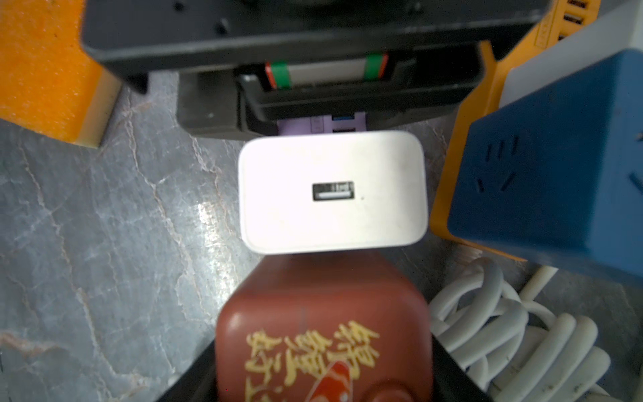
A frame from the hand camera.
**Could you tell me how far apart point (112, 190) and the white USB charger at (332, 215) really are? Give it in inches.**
6.4in or so.

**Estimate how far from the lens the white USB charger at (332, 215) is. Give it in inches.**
I'd say 2.6in.

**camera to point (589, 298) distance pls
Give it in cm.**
I'd say 15.1cm.

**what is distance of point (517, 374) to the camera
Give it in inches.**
I'd say 4.8in.

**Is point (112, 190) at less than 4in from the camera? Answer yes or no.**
No.

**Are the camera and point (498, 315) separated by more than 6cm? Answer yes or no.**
Yes.

